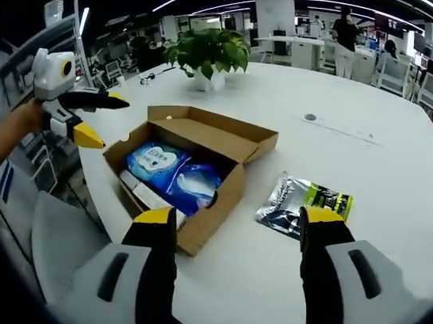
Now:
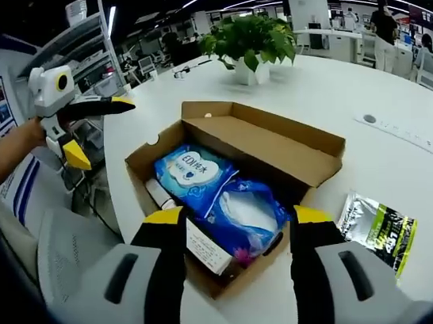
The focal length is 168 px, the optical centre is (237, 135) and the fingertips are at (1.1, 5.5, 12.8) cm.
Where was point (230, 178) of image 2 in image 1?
[185, 163]
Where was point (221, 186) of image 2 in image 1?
[178, 169]
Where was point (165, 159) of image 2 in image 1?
[135, 154]
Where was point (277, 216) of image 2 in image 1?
[216, 185]
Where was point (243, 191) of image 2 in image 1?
[194, 171]
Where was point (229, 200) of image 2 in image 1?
[184, 178]
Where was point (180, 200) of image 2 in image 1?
[147, 182]
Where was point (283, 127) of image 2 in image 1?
[229, 125]
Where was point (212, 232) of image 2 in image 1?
[171, 200]
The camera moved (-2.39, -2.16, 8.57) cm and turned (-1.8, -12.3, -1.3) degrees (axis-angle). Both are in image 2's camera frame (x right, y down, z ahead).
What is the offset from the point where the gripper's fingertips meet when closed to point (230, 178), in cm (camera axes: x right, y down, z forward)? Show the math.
In image 1: (185, 163)
Lens distortion: small
With the camera's turn undone = (185, 163) rotated by (1.8, 12.3, 1.3) degrees = (222, 156)
Shift in y = 156 − 178 = -22 px
Pixels from centre = 156 − 135 = 21 px
Depth = (focal length × move down − pixels from centre × move ahead) / shift = (168 × (-2.16) − 21 × 8.57) / (-22) = (-362.88 − 179.97) / (-22) = -542.85 / (-22) = 24.7 cm
Right of the camera ≈ -1.0 cm
Down from the camera ≈ 6.5 cm
Offset = (right, down, depth) − fingertips = (-1.0, 6.5, 24.7) − (1.1, 5.5, 12.8) = (-2.1, 1.0, 11.9) cm
Between the fingers? no
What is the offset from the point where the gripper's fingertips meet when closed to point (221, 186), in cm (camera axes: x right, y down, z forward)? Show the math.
In image 1: (178, 169)
Lens distortion: small
With the camera's turn undone = (178, 169) rotated by (1.8, 12.3, 1.3) degrees = (216, 161)
Shift in y = 161 − 186 = -25 px
Pixels from centre = 161 − 135 = 26 px
Depth = (focal length × move down − pixels from centre × move ahead) / shift = (168 × (-2.16) − 26 × 8.57) / (-25) = (-362.88 − 222.82) / (-25) = -585.7 / (-25) = 23.4 cm
Right of the camera ≈ -2.3 cm
Down from the camera ≈ 7.4 cm
Offset = (right, down, depth) − fingertips = (-2.3, 7.4, 23.4) − (1.1, 5.5, 12.8) = (-3.4, 1.9, 10.6) cm
Between the fingers? no
